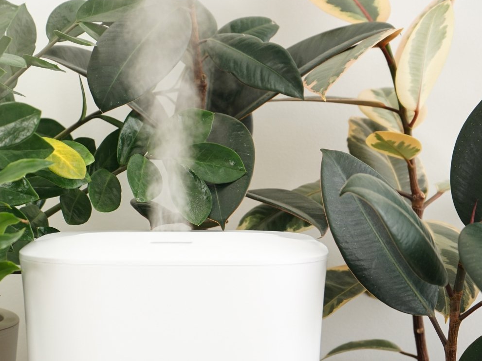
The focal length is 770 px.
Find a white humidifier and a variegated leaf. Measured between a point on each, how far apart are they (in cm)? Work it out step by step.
White humidifier: pixel (173, 296), depth ≈ 59.3 cm
Variegated leaf: pixel (424, 54), depth ≈ 77.7 cm
Gap across the image ≈ 33.0 cm
Depth gap = 77.7 − 59.3 = 18.4 cm
Straight-line distance = √(gap across the image² + depth gap²) = √(33.0² + 18.4²) = 37.8 cm
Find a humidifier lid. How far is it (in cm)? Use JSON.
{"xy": [177, 247], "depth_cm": 61.1}
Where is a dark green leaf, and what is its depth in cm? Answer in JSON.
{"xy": [370, 240], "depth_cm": 66.6}
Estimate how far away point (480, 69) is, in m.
0.888
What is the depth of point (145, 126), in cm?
78.4
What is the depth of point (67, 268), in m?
0.602
